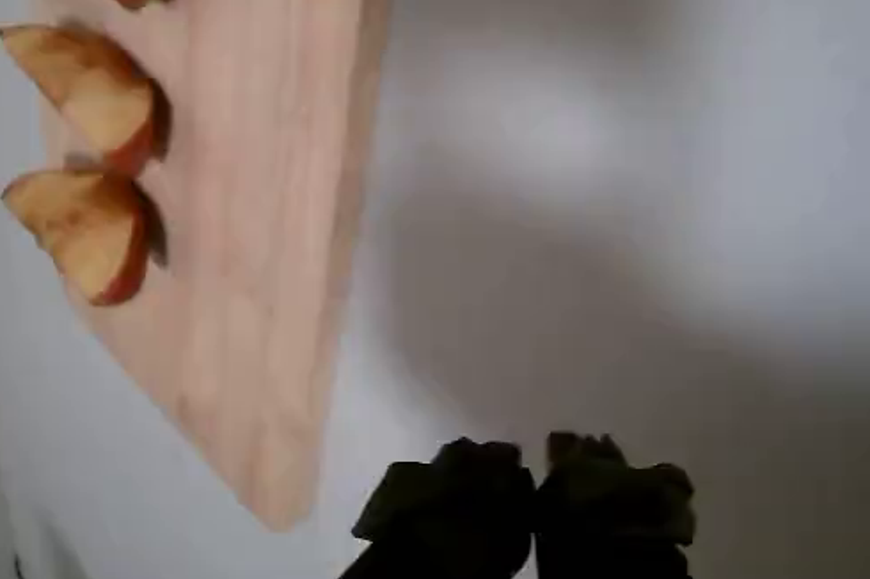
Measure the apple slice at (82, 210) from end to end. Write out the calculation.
True span ≈ 3.8 cm
Edge pixels: (49, 170), (142, 285)
Span in the image = √((142 - 49)² + (285 - 170)²) = 148 px
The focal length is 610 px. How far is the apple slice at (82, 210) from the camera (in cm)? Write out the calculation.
Depth = focal length · true span / span in the image = 610 · 3.8 / 148 = 15.7 cm
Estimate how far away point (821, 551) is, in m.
0.085
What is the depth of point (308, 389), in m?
0.137
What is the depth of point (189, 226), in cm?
14.8
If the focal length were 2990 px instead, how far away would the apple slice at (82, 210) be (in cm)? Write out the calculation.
Depth = focal length · true span / span in the image = 2990 · 3.8 / 148 = 76.8 cm
